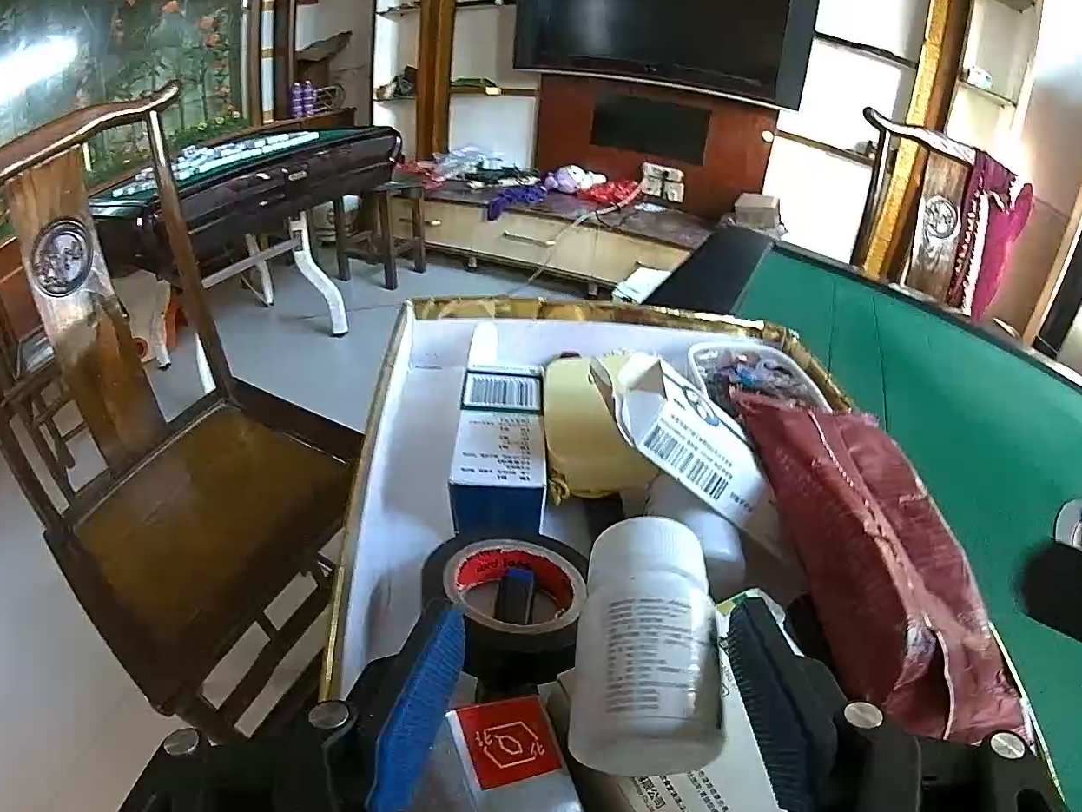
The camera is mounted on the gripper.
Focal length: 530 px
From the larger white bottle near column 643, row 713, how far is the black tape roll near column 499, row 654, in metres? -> roughly 0.061 metres
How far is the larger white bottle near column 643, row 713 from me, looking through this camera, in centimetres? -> roughly 9.3 centimetres
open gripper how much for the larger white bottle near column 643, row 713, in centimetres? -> roughly 3.0 centimetres
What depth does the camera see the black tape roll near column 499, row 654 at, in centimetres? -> roughly 14.2 centimetres
